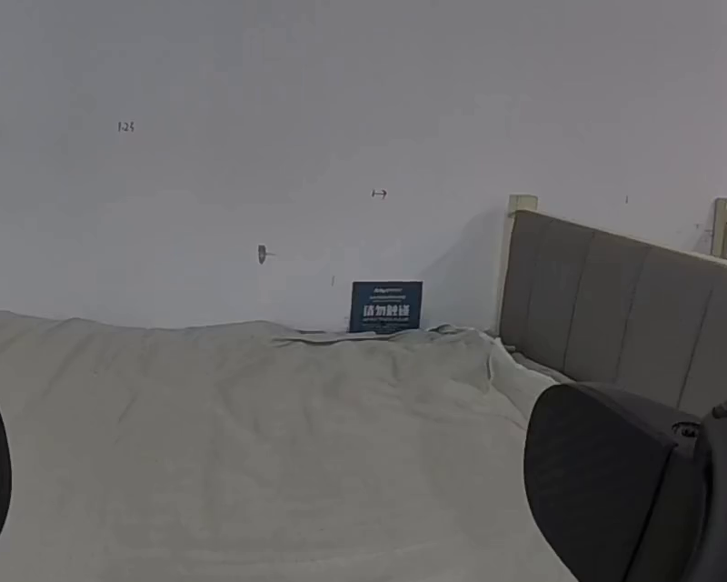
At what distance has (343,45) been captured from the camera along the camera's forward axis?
3.642 feet

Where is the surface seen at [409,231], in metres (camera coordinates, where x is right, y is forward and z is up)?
(0.113, 1.267, 0.143)

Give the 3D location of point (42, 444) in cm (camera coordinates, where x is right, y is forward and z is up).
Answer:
(-42.6, 62.0, -24.2)

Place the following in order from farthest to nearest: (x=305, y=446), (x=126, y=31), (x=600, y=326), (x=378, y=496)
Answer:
(x=126, y=31), (x=600, y=326), (x=305, y=446), (x=378, y=496)

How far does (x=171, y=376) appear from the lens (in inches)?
35.89

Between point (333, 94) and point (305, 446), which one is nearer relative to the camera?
point (305, 446)

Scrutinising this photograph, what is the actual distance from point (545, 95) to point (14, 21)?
1.382m

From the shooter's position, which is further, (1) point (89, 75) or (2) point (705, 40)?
(2) point (705, 40)

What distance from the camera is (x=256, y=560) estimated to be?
521 millimetres

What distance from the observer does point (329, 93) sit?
1.136 metres

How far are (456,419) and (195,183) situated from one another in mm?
764

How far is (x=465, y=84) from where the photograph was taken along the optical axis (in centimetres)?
119.6

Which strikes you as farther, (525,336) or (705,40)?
(705,40)

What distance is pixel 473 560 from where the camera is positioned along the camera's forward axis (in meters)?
0.539

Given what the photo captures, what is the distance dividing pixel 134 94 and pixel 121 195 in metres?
0.245

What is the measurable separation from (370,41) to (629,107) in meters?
0.786

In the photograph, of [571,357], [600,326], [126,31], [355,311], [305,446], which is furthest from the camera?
[355,311]

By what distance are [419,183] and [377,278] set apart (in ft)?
0.832

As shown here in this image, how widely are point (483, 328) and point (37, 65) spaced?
131.9 cm

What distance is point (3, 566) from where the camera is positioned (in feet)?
1.341

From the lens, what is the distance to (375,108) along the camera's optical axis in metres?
1.168

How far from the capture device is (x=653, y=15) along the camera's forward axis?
1.258 m

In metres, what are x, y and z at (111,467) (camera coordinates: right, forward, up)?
(-0.316, 0.620, -0.253)
